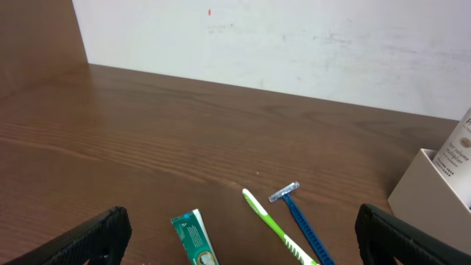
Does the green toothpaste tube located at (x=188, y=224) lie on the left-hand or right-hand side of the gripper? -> left
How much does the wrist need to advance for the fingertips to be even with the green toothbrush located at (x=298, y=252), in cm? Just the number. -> 9.6
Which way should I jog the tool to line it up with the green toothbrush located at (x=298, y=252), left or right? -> right
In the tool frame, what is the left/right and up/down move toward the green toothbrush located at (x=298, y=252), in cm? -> right by 6.4, then down by 14.7
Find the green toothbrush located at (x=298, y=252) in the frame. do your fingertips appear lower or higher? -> higher
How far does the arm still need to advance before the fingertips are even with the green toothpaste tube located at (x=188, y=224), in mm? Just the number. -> 121
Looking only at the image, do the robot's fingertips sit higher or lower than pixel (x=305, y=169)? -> lower
